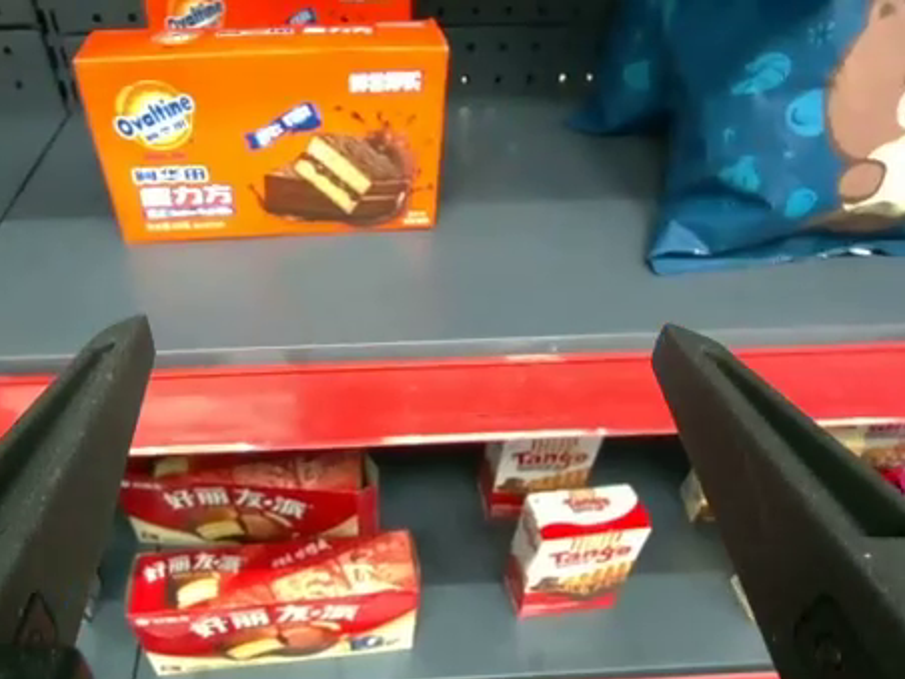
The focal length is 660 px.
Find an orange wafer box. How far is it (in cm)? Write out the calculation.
Location: (259, 123)
Opposite edges: (93, 137), (443, 126)
Apparent size = √((443 − 93)² + (137 − 126)²) = 350 px
True size ≈ 17.8 cm
Distance from the camera = focal length × true size / apparent size = 660 × 17.8 / 350 = 33.6 cm
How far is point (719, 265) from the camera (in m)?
0.351
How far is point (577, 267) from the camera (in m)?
0.362
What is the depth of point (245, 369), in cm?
29.9
